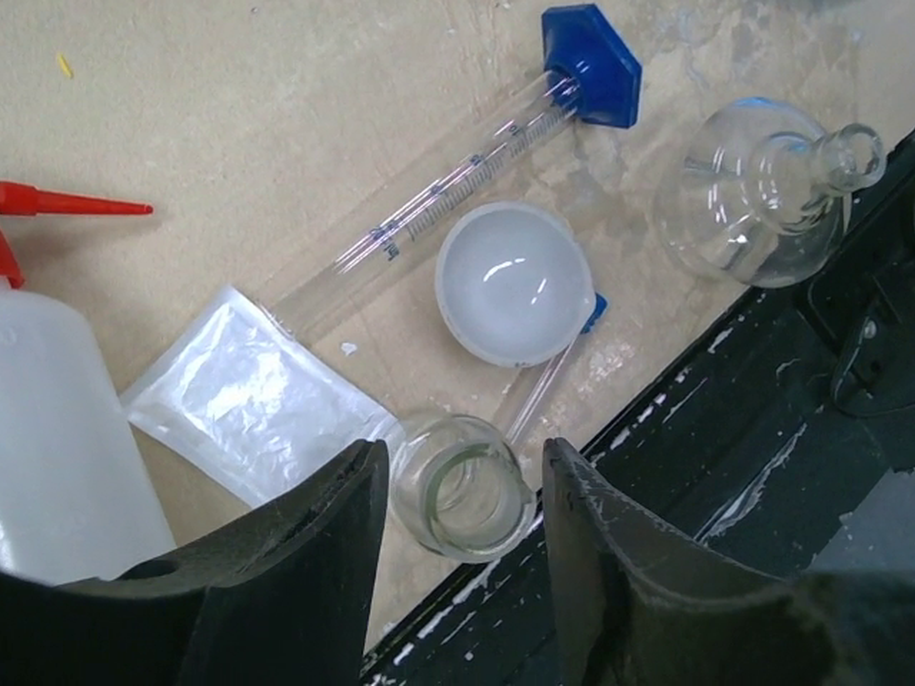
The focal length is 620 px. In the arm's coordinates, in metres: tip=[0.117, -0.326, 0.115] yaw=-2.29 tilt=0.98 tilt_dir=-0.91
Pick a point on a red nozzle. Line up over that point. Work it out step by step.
Red nozzle: at (7, 199)
Where the gripper would land: (436, 443)
Gap right in the picture ≈ -0.130 m
Gap up in the picture ≈ 0.075 m
Picture right, in the arm's axes = (cos(yaw), sin(yaw)) = (cos(-2.29), sin(-2.29)) = (-0.659, -0.752)
Picture up, in the arm's axes = (-sin(yaw), cos(yaw)) = (0.752, -0.659)
Move = gap right × picture right + gap up × picture up = -0.130 × (-0.659, -0.752) + 0.075 × (0.752, -0.659) = (0.142, 0.048) m
Goal = tip + move = (0.117, -0.326) + (0.142, 0.048) = (0.259, -0.278) m
Distance to move = √(0.142² + 0.048²) = 0.150 m
Lined up before the move (within 0.02 m)? 0.150 ≥ 0.02, so no
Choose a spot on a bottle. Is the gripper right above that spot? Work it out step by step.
Bottle: at (752, 193)
Where the gripper would land: (436, 443)
Gap right in the picture ≈ 0.124 m
Gap up in the picture ≈ 0.094 m
Picture right, in the arm's axes = (cos(yaw), sin(yaw)) = (cos(-2.29), sin(-2.29)) = (-0.659, -0.752)
Picture up, in the arm's axes = (-sin(yaw), cos(yaw)) = (0.752, -0.659)
Move = gap right × picture right + gap up × picture up = 0.124 × (-0.659, -0.752) + 0.094 × (0.752, -0.659) = (-0.011, -0.155) m
Goal = tip + move = (0.117, -0.326) + (-0.011, -0.155) = (0.106, -0.481) m
Distance to move = √((-0.011)² + (-0.155)²) = 0.155 m
Lined up (within 0.02 m)? 0.155 ≥ 0.02, so no
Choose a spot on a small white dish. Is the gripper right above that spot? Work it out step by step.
Small white dish: at (513, 272)
Where the gripper would land: (436, 443)
Gap right in the picture ≈ 0.041 m
Gap up in the picture ≈ 0.067 m
Picture right, in the arm's axes = (cos(yaw), sin(yaw)) = (cos(-2.29), sin(-2.29)) = (-0.659, -0.752)
Picture up, in the arm's axes = (-sin(yaw), cos(yaw)) = (0.752, -0.659)
Move = gap right × picture right + gap up × picture up = 0.041 × (-0.659, -0.752) + 0.067 × (0.752, -0.659) = (0.023, -0.075) m
Goal = tip + move = (0.117, -0.326) + (0.023, -0.075) = (0.140, -0.401) m
Distance to move = √(0.023² + (-0.075)²) = 0.078 m
Lined up (within 0.02 m)? 0.078 ≥ 0.02, so no
